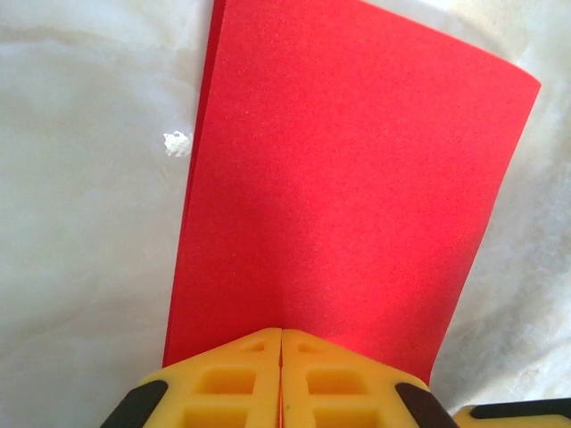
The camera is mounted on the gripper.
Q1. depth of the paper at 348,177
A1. 8.8cm

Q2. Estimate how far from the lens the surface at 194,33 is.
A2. 6.4cm

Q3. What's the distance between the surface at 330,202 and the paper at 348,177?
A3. 0.8cm

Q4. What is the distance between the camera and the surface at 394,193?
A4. 9.6cm

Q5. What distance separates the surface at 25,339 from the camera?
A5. 6.5cm

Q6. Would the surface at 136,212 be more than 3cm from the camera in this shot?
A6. yes

